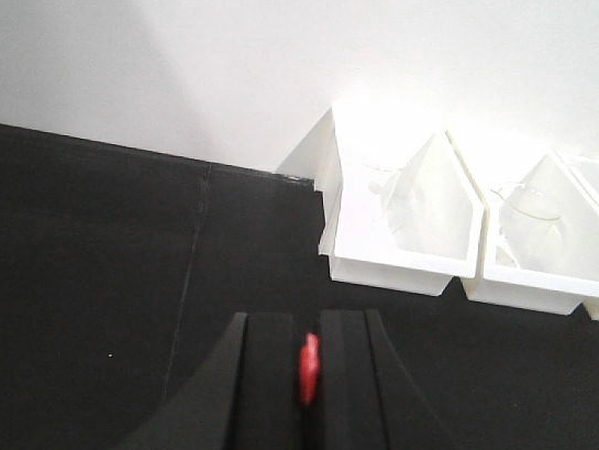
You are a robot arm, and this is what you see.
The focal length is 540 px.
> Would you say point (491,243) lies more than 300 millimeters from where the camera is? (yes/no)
Yes
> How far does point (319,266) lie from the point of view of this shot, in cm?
Close to 61.2 centimeters.
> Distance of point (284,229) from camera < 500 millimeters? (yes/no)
No
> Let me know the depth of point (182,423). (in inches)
Looks like 3.1 inches.
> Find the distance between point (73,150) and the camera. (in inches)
Its depth is about 27.2 inches.
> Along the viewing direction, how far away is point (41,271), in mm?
It's 520 millimeters away.
